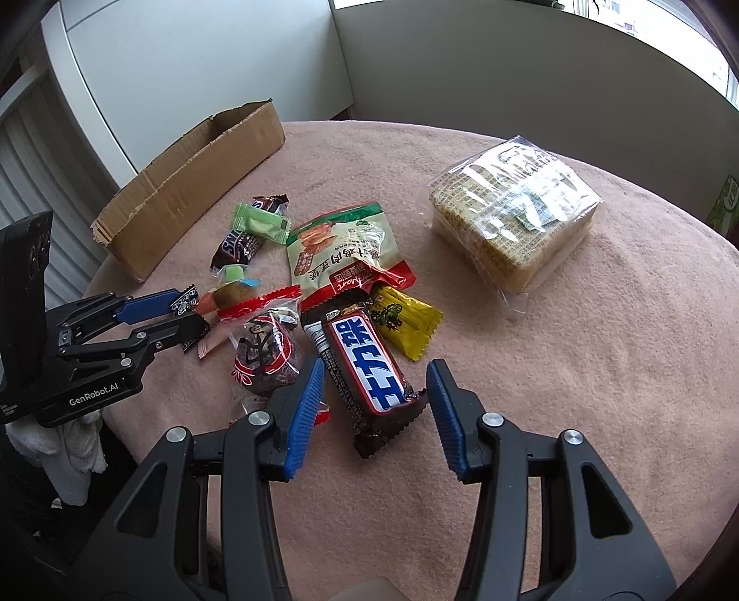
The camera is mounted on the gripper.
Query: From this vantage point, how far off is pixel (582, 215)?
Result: 13.6 cm
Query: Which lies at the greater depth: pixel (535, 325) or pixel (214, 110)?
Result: pixel (214, 110)
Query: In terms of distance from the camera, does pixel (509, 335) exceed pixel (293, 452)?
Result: yep
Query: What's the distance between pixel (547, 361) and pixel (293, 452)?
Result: 12.7 cm
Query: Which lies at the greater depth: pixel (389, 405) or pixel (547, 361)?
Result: pixel (547, 361)
